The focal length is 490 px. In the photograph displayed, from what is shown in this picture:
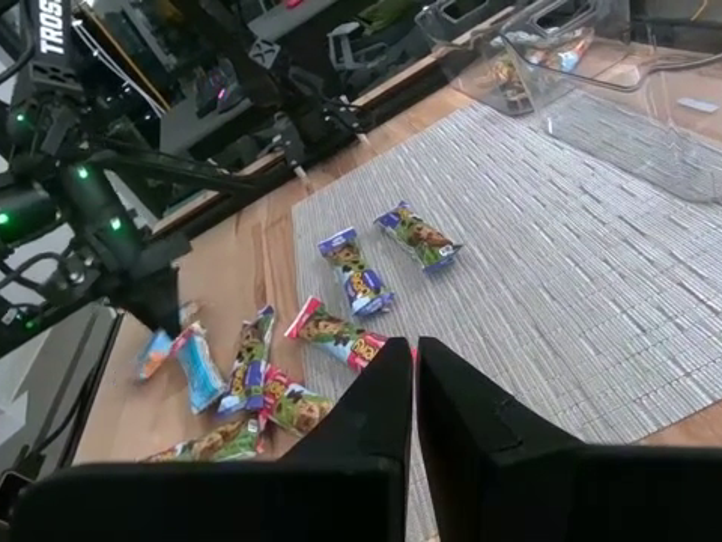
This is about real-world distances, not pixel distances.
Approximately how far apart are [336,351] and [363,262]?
104 mm

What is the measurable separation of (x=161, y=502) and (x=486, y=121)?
1.983 feet

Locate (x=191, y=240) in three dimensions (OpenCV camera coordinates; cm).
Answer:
(-27.1, -5.0, 78.0)

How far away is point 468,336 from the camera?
0.35 m

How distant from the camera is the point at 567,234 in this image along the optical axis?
374 mm

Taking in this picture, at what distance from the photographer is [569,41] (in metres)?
0.50

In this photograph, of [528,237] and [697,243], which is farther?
[528,237]

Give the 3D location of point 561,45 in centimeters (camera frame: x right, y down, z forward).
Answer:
(20.8, -23.4, 49.9)

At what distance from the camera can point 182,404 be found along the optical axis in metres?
0.46

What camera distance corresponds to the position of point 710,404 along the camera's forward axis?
0.780ft

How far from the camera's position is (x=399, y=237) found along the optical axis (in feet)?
1.50

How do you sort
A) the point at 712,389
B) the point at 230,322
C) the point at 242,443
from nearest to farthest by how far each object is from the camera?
the point at 712,389
the point at 242,443
the point at 230,322

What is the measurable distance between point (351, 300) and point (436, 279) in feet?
0.25

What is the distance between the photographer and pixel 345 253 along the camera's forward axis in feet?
1.56

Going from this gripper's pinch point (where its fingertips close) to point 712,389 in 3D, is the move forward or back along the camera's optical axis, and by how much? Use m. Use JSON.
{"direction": "forward", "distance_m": 0.133}

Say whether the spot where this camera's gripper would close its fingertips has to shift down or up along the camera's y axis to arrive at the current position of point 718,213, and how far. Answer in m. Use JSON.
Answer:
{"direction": "up", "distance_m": 0.057}

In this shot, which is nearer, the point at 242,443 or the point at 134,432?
the point at 242,443

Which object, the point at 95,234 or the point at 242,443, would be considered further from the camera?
the point at 95,234

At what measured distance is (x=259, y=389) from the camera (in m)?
0.39

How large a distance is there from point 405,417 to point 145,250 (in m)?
0.45

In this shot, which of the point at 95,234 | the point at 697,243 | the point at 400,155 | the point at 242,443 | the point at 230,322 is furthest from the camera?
the point at 400,155

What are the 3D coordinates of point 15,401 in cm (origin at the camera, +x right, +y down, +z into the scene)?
(-201.6, 75.9, 282.0)

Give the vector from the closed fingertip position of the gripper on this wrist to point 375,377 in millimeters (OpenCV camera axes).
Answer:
(-9, -1, -28)

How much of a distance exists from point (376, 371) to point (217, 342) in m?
0.45

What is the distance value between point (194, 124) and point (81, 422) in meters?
0.82

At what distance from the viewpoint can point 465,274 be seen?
39.6 cm

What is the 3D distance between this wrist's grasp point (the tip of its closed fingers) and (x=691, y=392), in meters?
0.21
